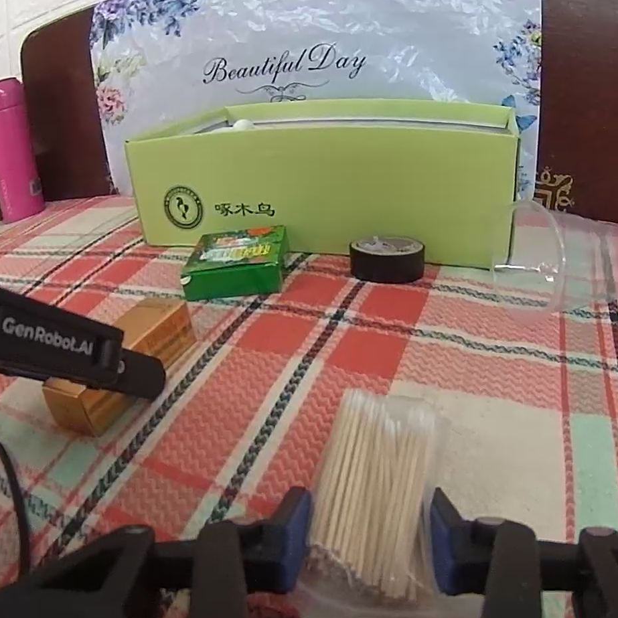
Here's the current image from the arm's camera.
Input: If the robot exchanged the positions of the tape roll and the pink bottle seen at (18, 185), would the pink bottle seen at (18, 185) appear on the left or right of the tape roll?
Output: right
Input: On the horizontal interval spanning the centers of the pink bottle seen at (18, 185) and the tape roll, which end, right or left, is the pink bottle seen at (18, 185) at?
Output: left
